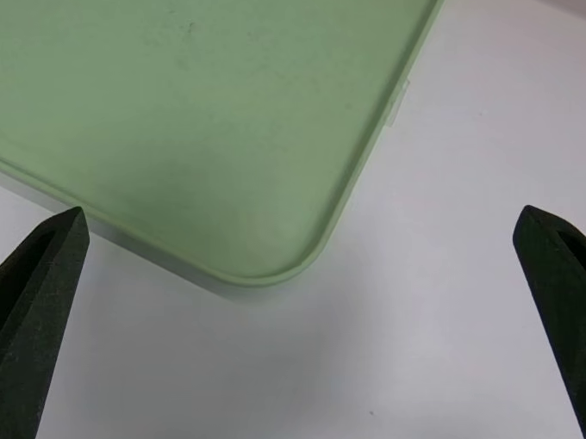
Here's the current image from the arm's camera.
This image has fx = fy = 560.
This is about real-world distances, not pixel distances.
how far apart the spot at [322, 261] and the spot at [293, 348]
About 4.1 centimetres.
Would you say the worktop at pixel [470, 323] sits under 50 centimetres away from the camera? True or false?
True.
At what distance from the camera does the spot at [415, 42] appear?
About 29.7 centimetres.
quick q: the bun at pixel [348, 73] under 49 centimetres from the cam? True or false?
Not in view.
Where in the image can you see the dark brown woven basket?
Not found.
